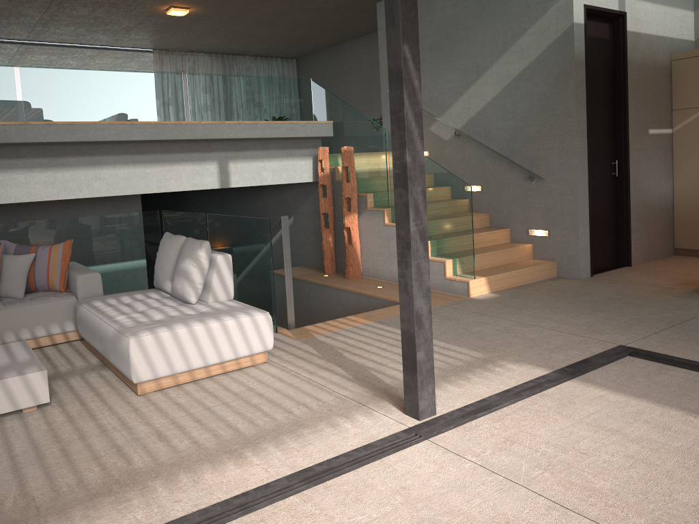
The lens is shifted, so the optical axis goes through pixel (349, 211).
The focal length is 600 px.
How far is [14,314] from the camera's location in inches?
193

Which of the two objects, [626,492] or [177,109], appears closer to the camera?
[626,492]

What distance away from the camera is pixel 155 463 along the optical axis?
9.56ft

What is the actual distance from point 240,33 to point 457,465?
37.7 feet

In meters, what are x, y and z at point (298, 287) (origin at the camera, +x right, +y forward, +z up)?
(-0.65, 7.74, -0.98)

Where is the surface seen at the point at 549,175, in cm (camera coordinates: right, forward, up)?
(226, 683, 41)

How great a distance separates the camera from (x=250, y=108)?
23.9 ft

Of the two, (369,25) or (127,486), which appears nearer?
(127,486)

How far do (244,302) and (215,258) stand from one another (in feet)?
3.30

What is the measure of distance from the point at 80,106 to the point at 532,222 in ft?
16.8

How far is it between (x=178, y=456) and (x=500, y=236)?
511 centimetres

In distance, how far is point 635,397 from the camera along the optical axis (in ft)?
11.3

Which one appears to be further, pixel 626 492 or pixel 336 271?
pixel 336 271

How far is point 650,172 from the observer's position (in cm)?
739

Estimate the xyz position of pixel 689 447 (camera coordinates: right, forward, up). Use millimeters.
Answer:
(1594, 2826, -1105)

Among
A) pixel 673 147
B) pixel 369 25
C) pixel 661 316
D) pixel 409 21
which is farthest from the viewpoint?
pixel 369 25

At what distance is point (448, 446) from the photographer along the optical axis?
2965 mm

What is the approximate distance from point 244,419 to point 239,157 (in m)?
4.41

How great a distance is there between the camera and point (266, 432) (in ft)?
10.5

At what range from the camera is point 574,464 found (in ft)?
8.93

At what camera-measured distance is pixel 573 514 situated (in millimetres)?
2348

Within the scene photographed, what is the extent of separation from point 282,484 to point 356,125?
535 cm

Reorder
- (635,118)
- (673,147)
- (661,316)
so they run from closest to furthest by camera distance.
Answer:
(661,316)
(635,118)
(673,147)
